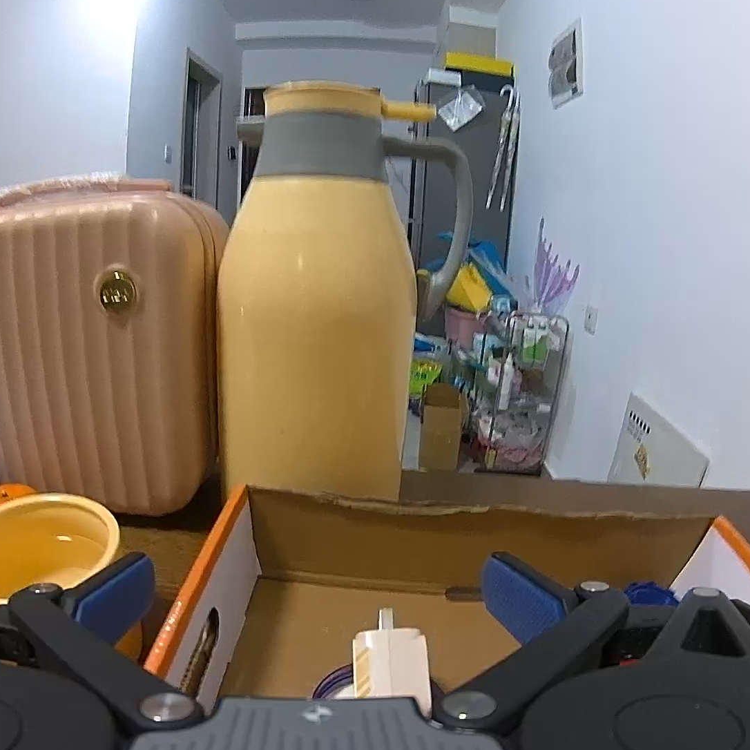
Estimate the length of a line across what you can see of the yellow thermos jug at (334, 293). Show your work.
Actual size ~ 14.9 cm
Edges: (218, 277), (437, 309)
Size in the image = sqrt((437 - 218)**2 + (309 - 277)**2) = 221 px
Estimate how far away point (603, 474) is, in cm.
142.4
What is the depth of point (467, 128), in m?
2.385
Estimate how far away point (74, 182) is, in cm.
34.8
